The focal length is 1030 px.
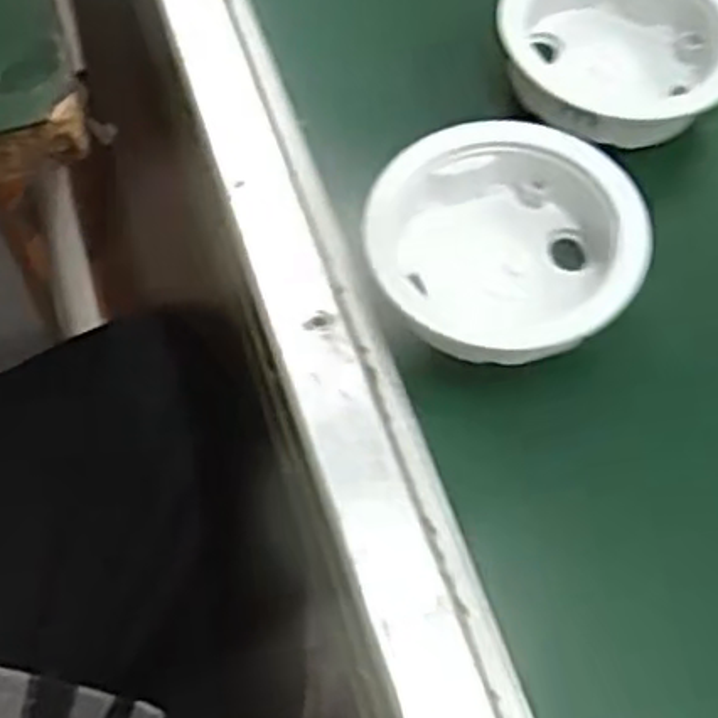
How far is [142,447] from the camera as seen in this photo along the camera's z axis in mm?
513

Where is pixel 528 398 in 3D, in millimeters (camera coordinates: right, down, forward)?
(126, 30, 774)

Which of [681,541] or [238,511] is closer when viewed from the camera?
[238,511]

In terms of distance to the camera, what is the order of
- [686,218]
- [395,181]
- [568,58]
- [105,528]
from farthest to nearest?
1. [686,218]
2. [105,528]
3. [568,58]
4. [395,181]

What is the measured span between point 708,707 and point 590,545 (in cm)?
13.4

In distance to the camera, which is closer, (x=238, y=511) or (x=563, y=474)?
(x=238, y=511)

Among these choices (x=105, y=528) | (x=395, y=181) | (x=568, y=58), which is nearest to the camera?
(x=395, y=181)

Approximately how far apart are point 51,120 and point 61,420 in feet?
0.619

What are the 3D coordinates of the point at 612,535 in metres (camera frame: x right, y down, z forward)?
(0.187, 0.130, 0.769)

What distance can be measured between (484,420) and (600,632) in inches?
6.90

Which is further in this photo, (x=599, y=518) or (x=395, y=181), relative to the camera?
(x=599, y=518)

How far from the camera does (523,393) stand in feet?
2.540

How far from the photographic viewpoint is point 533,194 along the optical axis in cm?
30.2

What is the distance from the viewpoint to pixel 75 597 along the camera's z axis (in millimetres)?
502

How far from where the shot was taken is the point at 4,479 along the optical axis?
490 millimetres

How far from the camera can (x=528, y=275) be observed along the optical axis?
291mm

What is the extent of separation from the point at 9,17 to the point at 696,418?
0.558 m

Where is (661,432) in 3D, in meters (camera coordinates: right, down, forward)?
(0.220, 0.054, 0.764)

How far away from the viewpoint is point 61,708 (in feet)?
1.427

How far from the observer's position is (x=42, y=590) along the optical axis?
49.6cm

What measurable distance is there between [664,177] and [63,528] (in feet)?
1.500

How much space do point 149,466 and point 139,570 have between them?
0.173ft

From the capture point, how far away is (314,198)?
314 mm
